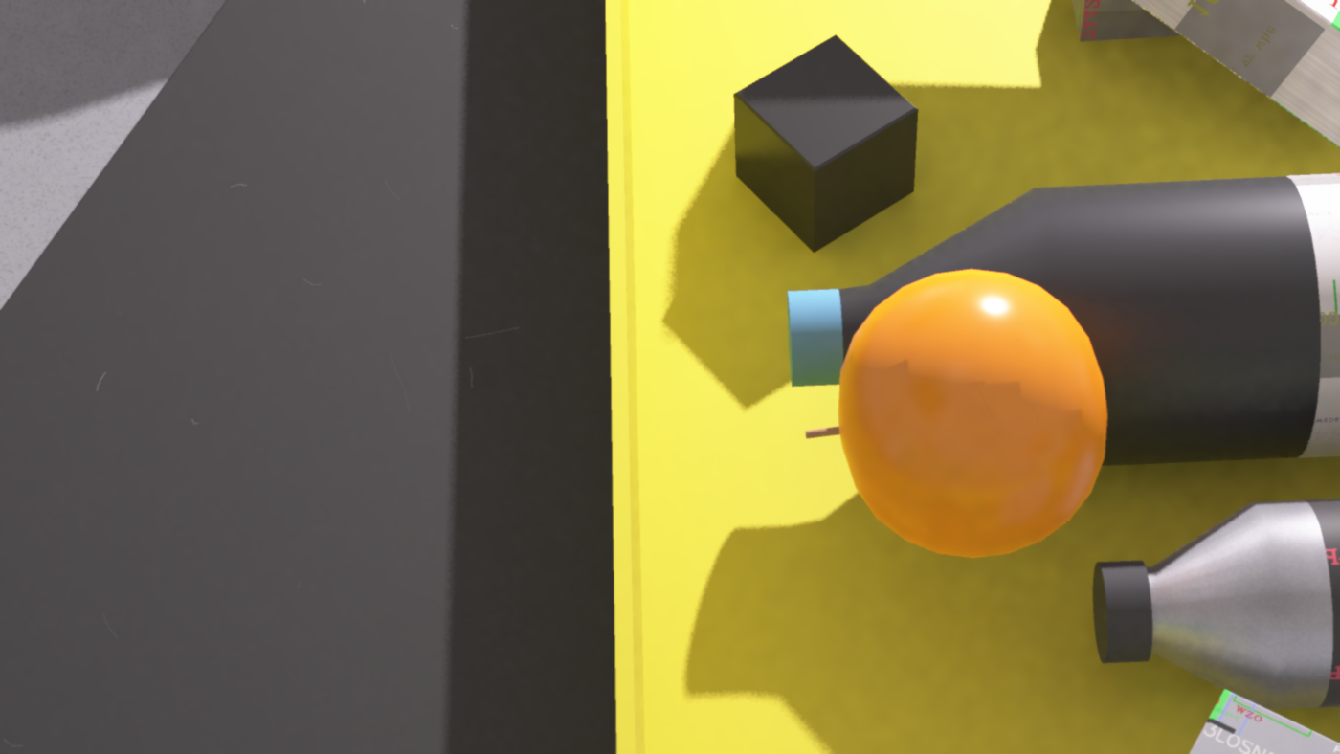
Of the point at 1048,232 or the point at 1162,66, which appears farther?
the point at 1162,66

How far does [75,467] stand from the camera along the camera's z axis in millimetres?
875

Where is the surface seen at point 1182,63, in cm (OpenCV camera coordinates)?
(18.4, -11.3, 95.7)

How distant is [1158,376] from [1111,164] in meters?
0.156

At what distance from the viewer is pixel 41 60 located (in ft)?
5.988

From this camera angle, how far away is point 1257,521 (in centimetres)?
77.3

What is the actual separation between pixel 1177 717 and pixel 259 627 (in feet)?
0.933

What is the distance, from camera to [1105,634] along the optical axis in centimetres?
78.0

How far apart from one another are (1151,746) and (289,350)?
315mm

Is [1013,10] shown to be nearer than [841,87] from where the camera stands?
No

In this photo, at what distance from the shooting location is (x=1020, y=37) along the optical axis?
3.175 feet

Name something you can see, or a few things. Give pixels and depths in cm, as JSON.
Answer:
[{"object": "bottle", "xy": [1237, 606], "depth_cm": 76.3}]

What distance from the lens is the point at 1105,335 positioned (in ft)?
2.594

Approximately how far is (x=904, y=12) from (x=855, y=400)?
27.4 centimetres

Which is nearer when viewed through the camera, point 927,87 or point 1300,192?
point 1300,192

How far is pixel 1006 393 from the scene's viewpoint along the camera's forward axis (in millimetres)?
724

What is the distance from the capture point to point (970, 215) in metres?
0.919

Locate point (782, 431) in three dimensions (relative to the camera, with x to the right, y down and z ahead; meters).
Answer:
(0.037, 0.018, 0.869)
